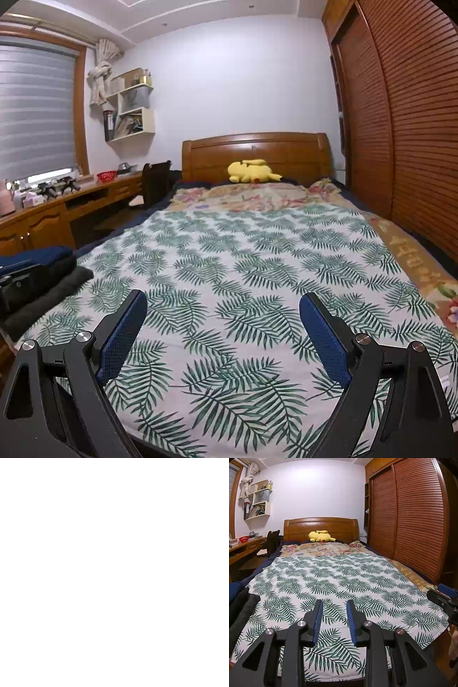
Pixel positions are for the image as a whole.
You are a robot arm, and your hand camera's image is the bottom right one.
Q1. What distance is there between the spot at x=287, y=624 and the yellow plush toy at pixel x=320, y=536 (feet)?
A1. 5.4 ft

Q2. Can you tell me which is farther away, the spot at x=344, y=573 or the spot at x=254, y=518?
A2. the spot at x=254, y=518

Q3. What depth would a depth sensor at the camera report for the yellow plush toy at pixel x=320, y=536 (feet)?
A3. 5.8 ft

Q4. Which is further off, the spot at x=368, y=610 or the wooden headboard at pixel x=320, y=526?
A4. the wooden headboard at pixel x=320, y=526

Q5. The spot at x=273, y=510 closer than the spot at x=287, y=624? Write 1 for yes and 0 for no.
A5. 0

Q6. How far is the spot at x=279, y=489 from where the picture was taken (feet)?
A6. 4.6 ft

Q7. For this image, determine the depth of the spot at x=376, y=645. (Unit: feet)
A7. 0.2 ft

Q8. So how far is the spot at x=254, y=518 from the wooden headboard at pixel x=320, y=526 (feet)?
A8. 4.7 ft

